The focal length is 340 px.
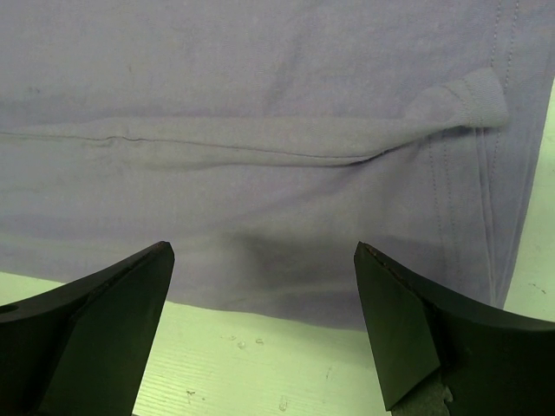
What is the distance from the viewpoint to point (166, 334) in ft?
0.854

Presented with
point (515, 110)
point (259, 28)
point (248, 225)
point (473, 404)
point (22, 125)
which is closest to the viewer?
point (473, 404)

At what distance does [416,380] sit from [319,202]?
11.8 centimetres

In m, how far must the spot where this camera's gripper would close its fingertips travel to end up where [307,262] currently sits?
0.062

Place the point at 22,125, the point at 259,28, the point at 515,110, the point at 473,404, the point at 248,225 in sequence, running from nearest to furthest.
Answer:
the point at 473,404, the point at 515,110, the point at 259,28, the point at 248,225, the point at 22,125

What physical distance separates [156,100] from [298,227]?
116mm

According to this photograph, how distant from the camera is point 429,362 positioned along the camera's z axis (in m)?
0.079

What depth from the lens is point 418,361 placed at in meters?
0.085

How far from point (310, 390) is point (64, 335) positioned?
0.647ft

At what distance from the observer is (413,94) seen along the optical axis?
0.534ft

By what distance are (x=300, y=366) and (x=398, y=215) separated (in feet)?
0.405

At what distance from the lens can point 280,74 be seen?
180 mm

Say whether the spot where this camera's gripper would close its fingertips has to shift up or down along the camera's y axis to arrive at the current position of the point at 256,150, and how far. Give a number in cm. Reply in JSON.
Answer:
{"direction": "up", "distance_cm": 5.3}

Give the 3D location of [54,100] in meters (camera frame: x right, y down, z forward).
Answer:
(-0.153, -0.078, 0.230)

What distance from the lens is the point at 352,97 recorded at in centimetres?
17.2

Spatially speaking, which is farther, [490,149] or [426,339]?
[490,149]

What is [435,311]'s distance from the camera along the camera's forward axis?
3.05 inches

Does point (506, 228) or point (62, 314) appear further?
point (506, 228)

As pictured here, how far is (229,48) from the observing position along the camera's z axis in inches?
7.26

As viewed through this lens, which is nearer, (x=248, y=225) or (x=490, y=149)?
(x=490, y=149)

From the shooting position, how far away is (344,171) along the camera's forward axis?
183mm

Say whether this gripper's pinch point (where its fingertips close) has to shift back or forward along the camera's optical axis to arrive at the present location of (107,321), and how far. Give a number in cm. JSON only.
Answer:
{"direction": "back", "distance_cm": 5.6}

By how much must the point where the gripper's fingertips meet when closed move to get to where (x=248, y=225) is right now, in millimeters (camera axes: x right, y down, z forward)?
(-12, -9, 62)

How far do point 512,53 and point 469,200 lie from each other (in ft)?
0.221

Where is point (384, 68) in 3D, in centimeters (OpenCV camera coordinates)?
(5.2, -7.0, 16.4)

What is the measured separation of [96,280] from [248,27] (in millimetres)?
148

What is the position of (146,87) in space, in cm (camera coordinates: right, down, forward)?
(-8.0, -7.7, 20.6)
